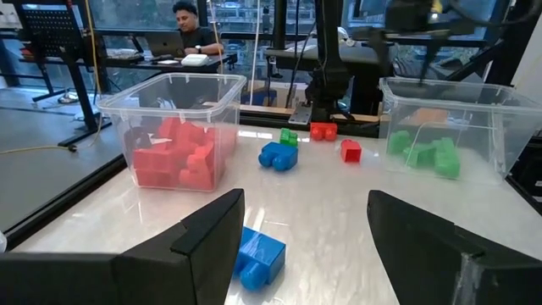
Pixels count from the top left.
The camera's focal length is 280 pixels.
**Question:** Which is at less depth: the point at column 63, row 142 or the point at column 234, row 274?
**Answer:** Going with the point at column 234, row 274.

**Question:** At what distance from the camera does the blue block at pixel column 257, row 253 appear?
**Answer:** Roughly 30.6 centimetres from the viewpoint.

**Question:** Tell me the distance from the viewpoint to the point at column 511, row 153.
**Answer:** It's about 47.3 centimetres away.

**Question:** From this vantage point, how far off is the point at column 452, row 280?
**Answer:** Approximately 6.0 centimetres.

